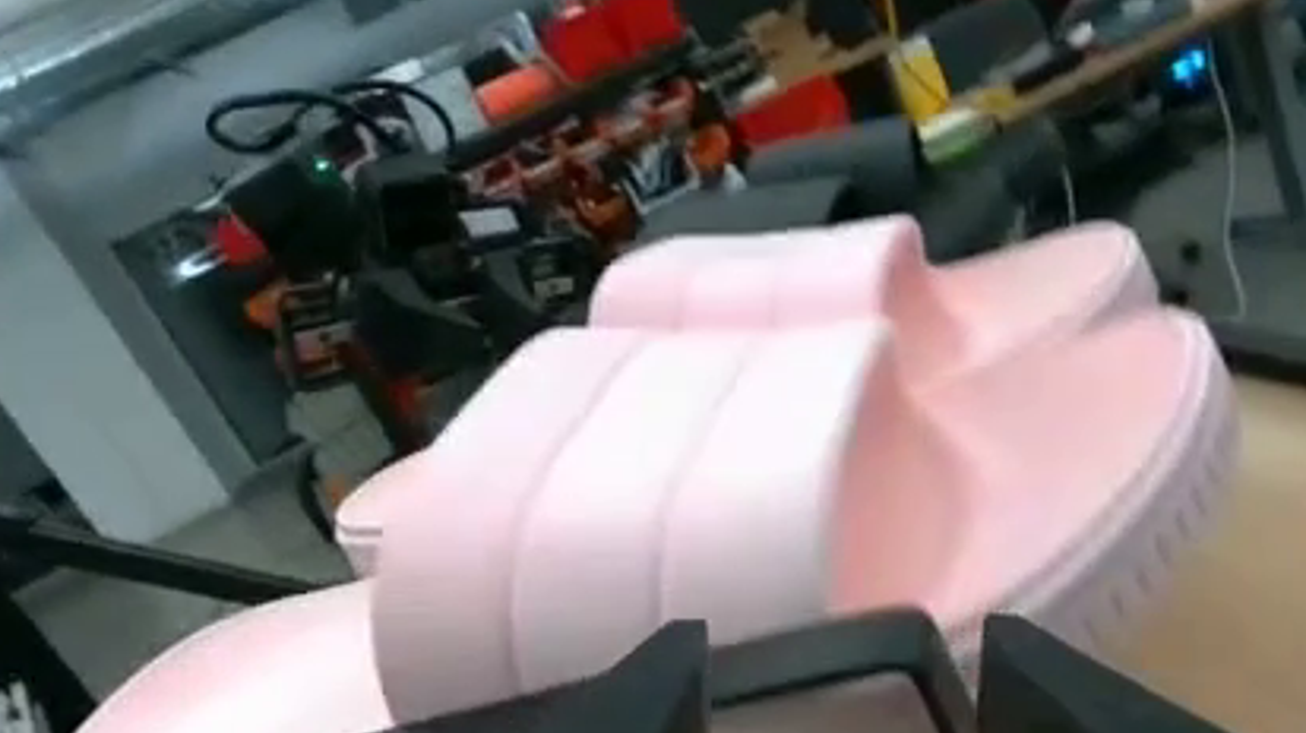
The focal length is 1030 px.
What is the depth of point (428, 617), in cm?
15.3
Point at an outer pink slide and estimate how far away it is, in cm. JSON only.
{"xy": [725, 478], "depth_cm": 14.9}
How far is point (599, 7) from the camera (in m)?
2.215
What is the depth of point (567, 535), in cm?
15.0
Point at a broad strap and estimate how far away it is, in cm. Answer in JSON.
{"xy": [621, 500], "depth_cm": 15.1}
